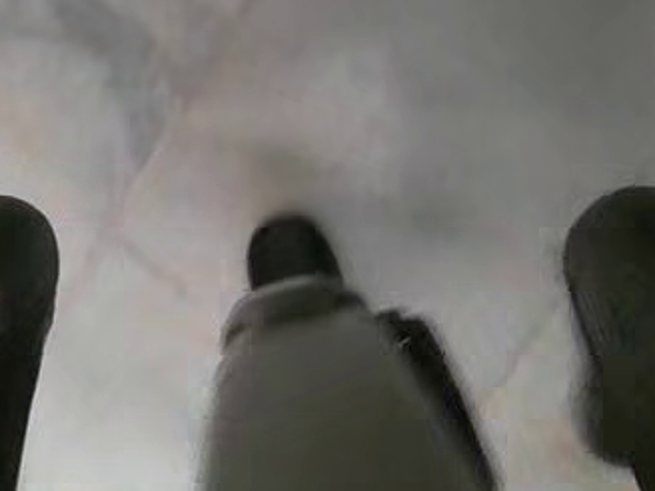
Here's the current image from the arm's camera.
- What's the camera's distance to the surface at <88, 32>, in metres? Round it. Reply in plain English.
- From the viewpoint of this photo, the surface at <88, 32> is 0.57 metres away.
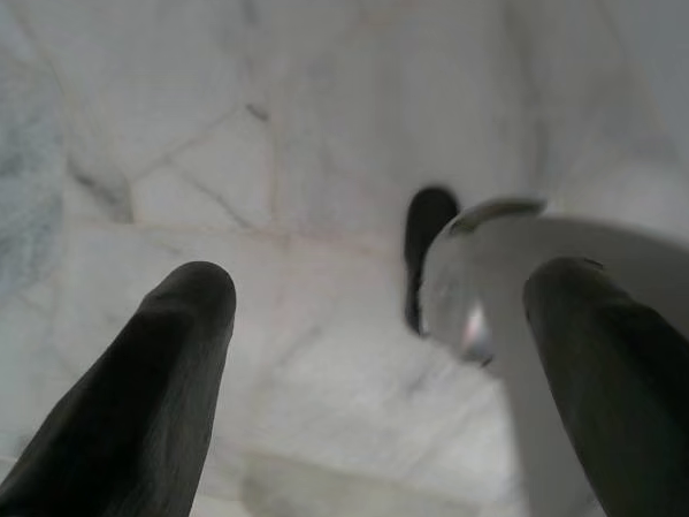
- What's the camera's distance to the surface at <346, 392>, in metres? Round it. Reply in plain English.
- From the viewpoint of this photo, the surface at <346, 392> is 0.62 metres away.
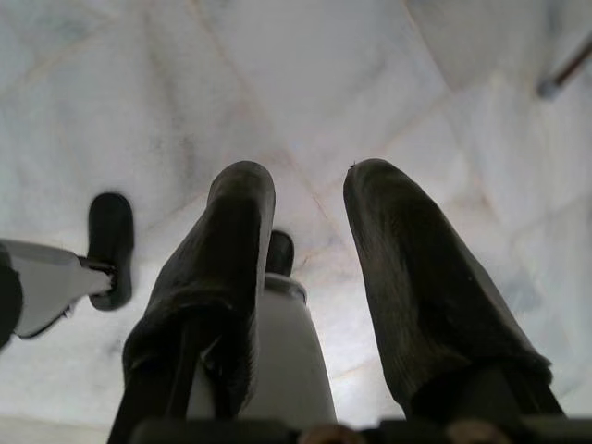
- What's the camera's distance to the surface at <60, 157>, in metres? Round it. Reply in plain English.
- From the viewpoint of this photo, the surface at <60, 157> is 0.60 metres away.
